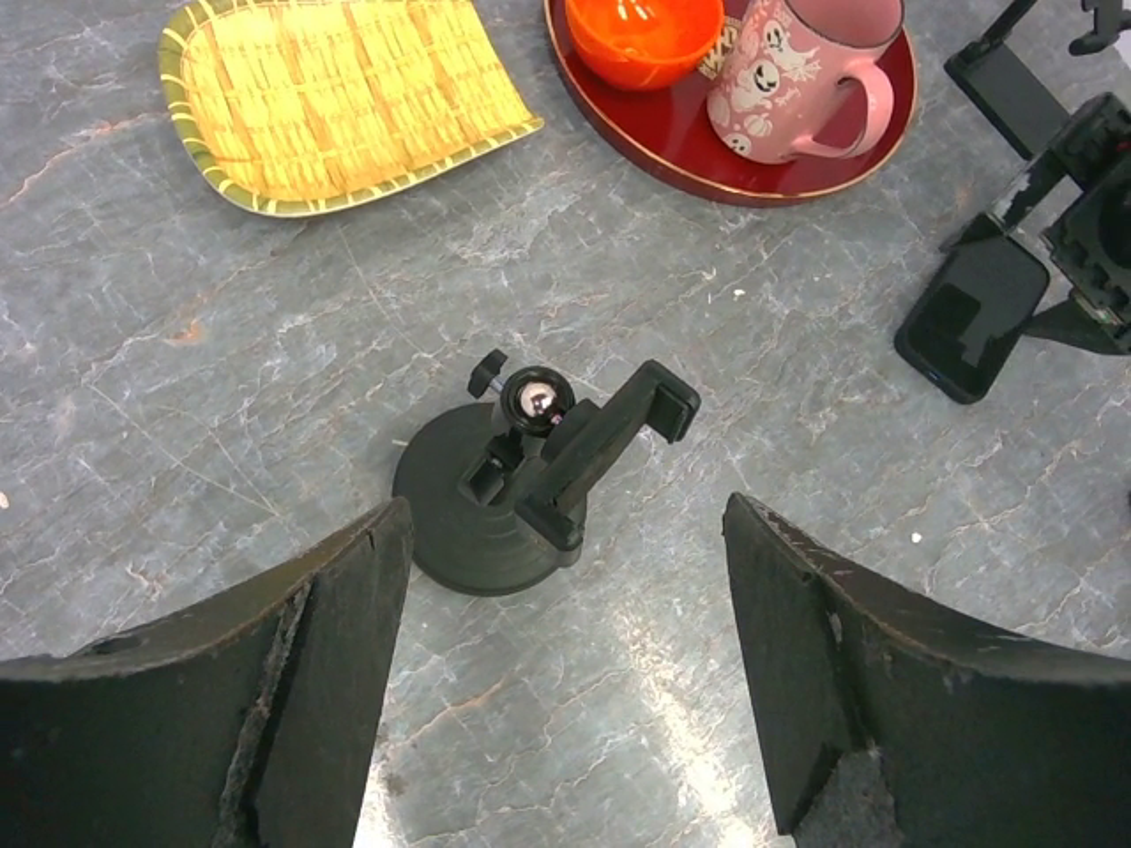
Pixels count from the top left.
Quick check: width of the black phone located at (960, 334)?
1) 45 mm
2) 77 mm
2
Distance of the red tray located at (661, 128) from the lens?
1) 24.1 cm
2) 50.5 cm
2
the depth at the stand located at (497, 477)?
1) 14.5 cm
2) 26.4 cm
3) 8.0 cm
2
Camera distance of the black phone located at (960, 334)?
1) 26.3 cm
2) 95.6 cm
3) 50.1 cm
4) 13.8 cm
3
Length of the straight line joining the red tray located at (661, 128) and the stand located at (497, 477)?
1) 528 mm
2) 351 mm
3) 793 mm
2
